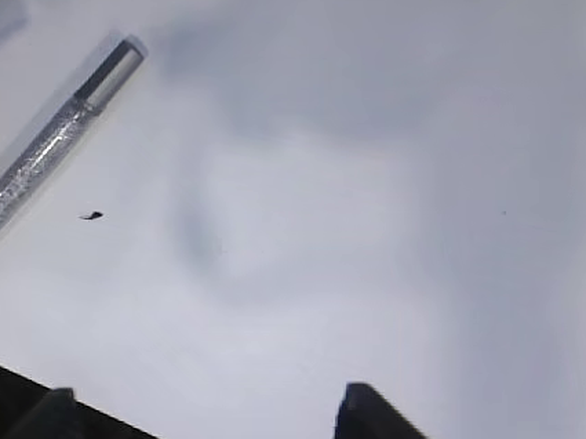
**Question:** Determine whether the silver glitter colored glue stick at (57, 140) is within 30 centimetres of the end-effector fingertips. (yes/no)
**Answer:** yes

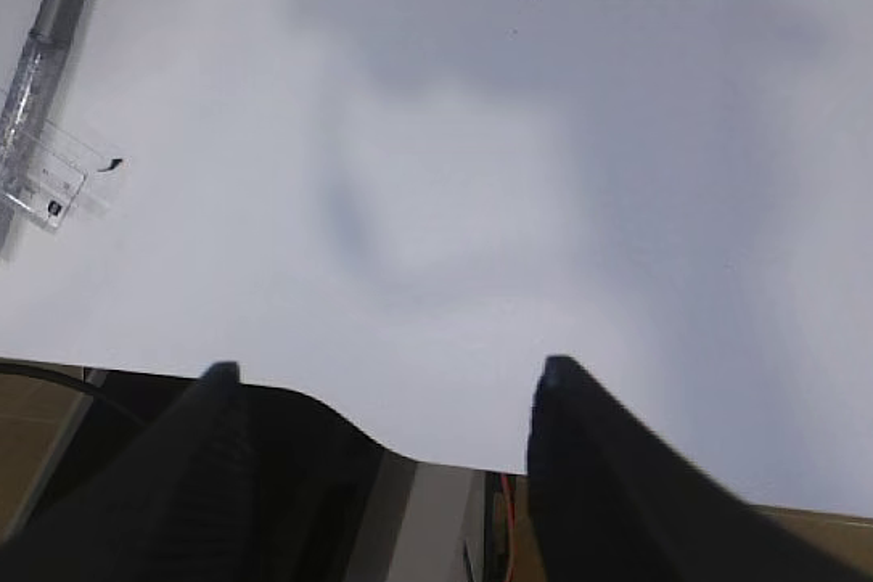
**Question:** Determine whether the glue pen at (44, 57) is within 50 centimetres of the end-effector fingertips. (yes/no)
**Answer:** yes

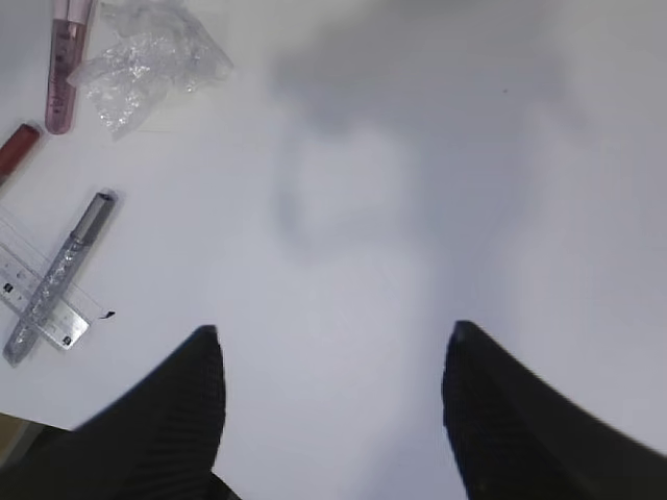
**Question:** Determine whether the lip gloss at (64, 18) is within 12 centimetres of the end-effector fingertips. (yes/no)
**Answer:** no

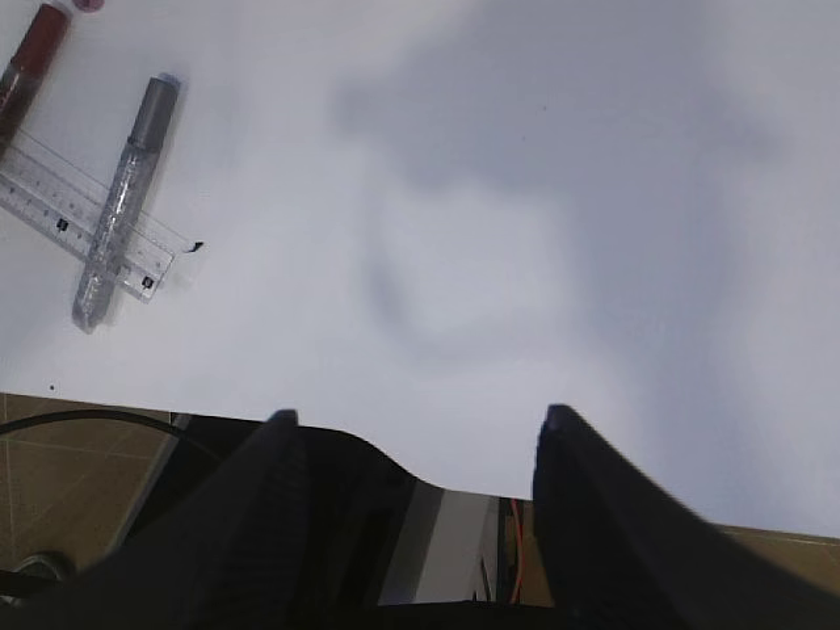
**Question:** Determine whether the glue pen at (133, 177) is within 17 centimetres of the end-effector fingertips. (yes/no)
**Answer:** no

